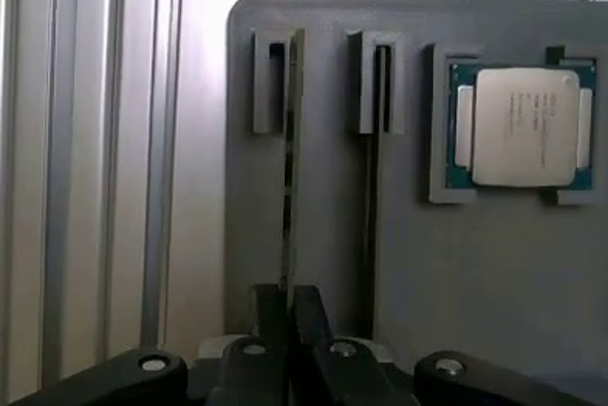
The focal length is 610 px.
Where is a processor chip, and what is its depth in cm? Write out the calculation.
Pixel: (525, 113)
Edges: (525, 187), (529, 69)
Size in pixels = √((529 − 525)² + (187 − 69)²) = 118 px
Real size ≈ 4.1 cm
Distance = focal length × real size ÷ size in pixels = 610 × 4.1 ÷ 118 = 21.2 cm
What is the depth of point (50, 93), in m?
0.234
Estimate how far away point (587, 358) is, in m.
0.231
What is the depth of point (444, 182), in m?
0.217
